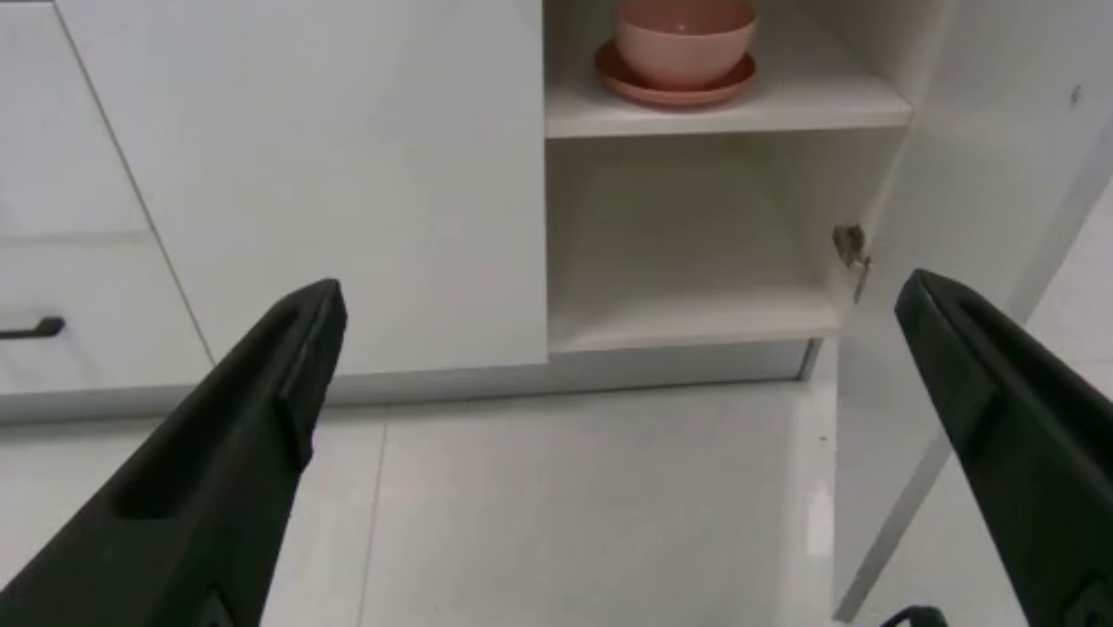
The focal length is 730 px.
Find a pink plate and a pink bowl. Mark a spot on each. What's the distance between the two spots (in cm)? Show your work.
Pink plate: pixel (674, 99), depth ≈ 71.4 cm
Pink bowl: pixel (670, 54), depth ≈ 69.1 cm
Offset across the image ≈ 3.5 cm
Depth offset = 71.4 − 69.1 = 2.3 cm
Total distance = √(offset across the image² + depth offset²) = √(3.5² + 2.3²) = 4.2 cm
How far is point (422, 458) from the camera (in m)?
0.89
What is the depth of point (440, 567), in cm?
79.3
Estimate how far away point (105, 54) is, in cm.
60.2
